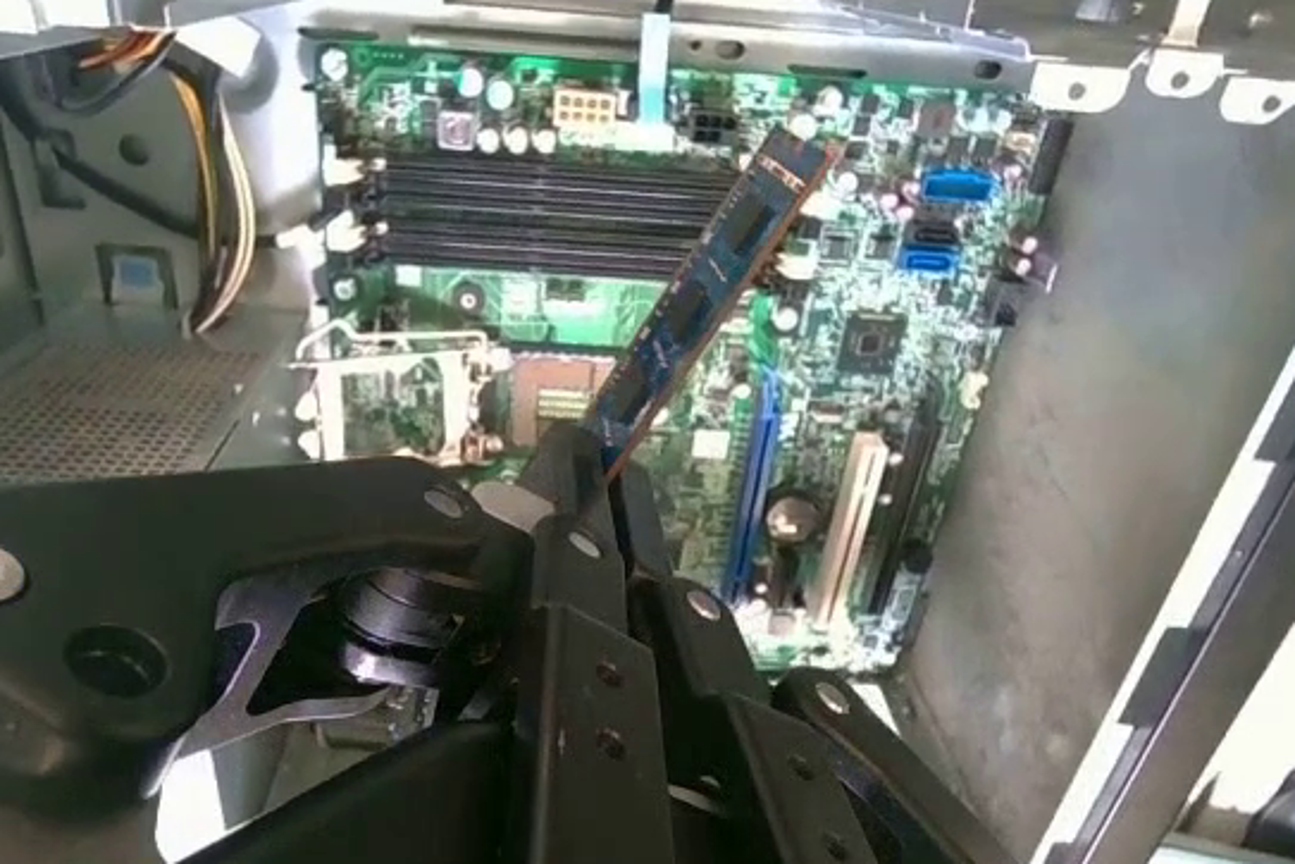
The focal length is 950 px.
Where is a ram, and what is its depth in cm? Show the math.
Pixel: (711, 275)
Endpoints: (602, 438), (806, 141)
Size in the image = √((806 - 602)² + (438 - 141)²) = 360 px
Real size ≈ 5.5 cm
Depth = focal length · real size / size in the image = 950 · 5.5 / 360 = 14.5 cm
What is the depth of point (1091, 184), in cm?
29.5
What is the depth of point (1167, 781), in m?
0.242
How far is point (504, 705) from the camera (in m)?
0.094
